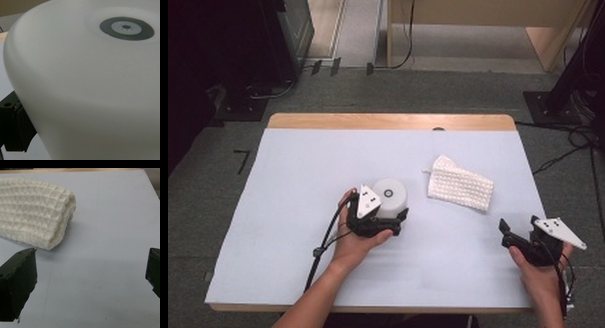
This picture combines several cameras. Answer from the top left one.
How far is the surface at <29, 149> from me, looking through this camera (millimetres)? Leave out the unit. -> 154
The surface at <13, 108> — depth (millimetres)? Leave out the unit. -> 72
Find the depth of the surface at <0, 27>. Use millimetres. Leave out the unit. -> 1383
